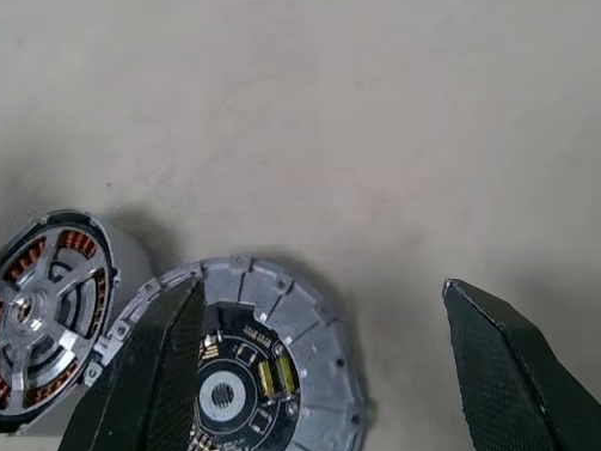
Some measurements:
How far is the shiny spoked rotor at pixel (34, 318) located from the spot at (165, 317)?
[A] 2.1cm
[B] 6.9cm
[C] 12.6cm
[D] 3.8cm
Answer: [C]
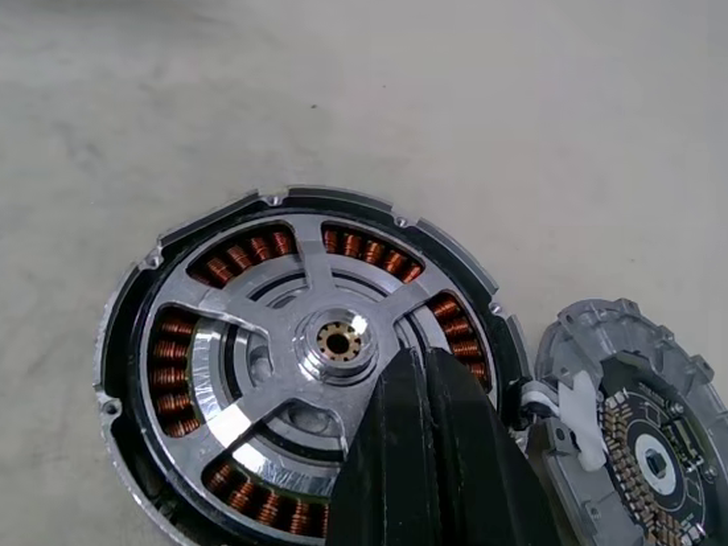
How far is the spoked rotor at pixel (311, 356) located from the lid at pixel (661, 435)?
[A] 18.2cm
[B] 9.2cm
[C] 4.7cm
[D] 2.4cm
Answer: [B]
